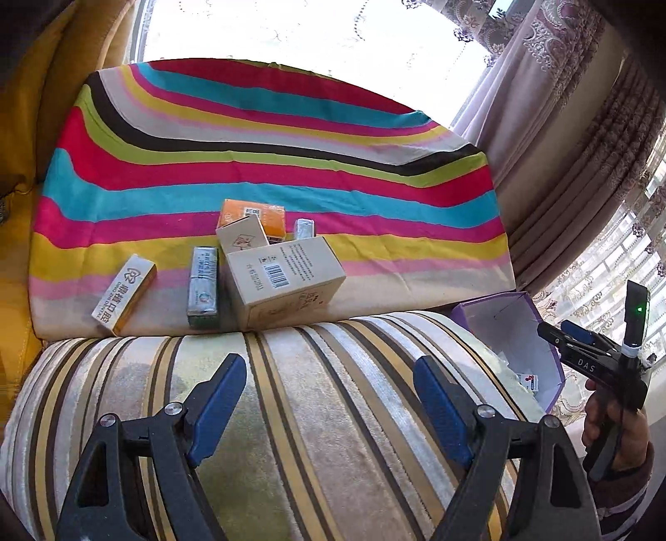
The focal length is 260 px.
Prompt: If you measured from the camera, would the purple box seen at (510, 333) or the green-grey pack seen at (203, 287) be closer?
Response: green-grey pack

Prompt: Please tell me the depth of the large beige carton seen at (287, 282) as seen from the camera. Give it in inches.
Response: 7.8

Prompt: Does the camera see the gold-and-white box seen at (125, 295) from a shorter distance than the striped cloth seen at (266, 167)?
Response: Yes

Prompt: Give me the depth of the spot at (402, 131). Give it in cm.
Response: 62.5

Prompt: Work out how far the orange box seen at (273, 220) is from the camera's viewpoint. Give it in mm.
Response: 265

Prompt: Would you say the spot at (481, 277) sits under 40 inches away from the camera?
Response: Yes

